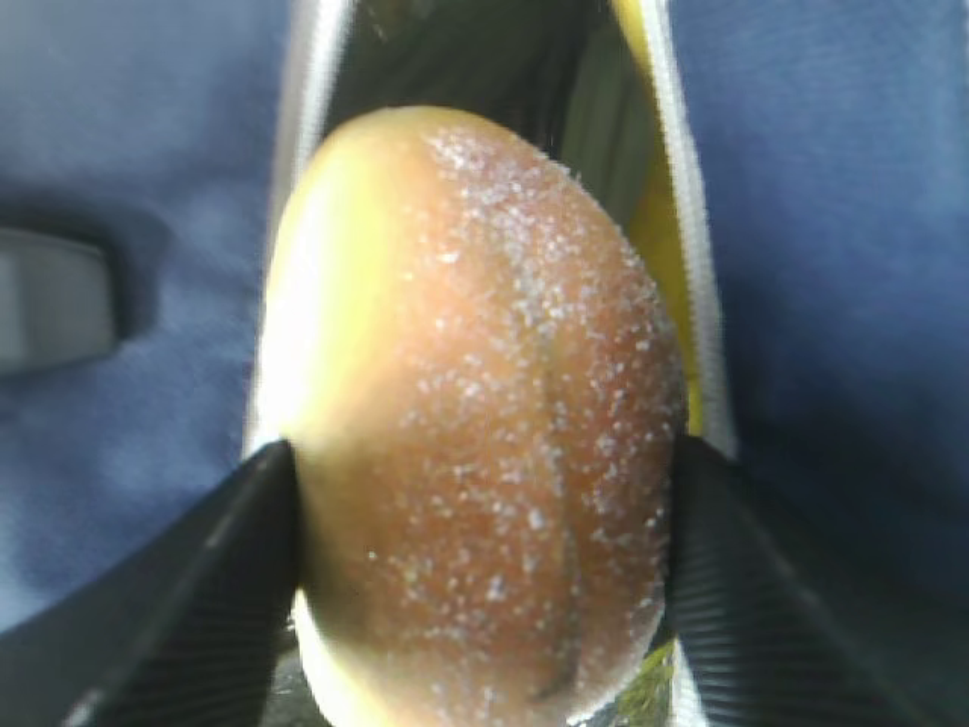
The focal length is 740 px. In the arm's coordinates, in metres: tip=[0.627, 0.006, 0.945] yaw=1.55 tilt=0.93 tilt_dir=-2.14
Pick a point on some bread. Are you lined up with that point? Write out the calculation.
Bread: at (471, 411)
Going straight down, the gripper lands at: (480, 491)
Error right in the picture ~ 0.018 m
Error up in the picture ~ 0.015 m
Picture right, in the arm's axes = (cos(yaw), sin(yaw)) = (cos(1.55), sin(1.55)) = (0.021, 1.000)
Picture up, in the arm's axes = (-sin(yaw), cos(yaw)) = (-1.000, 0.021)
Move = error right * picture right + error up * picture up = 0.018 * (0.021, 1.000) + 0.015 * (-1.000, 0.021) = (-0.015, 0.018) m
New position = tip + move = (0.627, 0.006) + (-0.015, 0.018) = (0.612, 0.024) m
Length of the move = sqrt((-0.015)**2 + 0.018**2) = 0.023 m
Lined up (within 0.02 m)? 0.023 >= 0.02, so no
